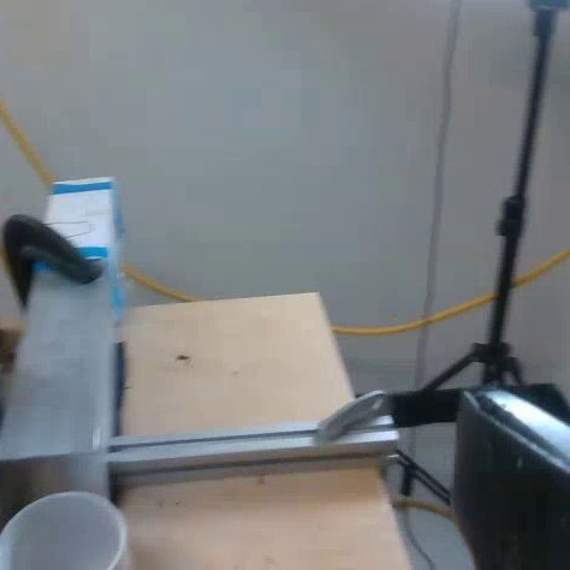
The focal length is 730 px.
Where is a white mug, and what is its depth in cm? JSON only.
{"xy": [60, 534], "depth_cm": 49.9}
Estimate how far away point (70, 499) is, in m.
0.491
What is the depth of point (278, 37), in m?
1.125
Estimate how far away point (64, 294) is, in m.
0.737
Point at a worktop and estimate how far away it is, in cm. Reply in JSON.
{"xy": [245, 352], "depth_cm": 76.0}
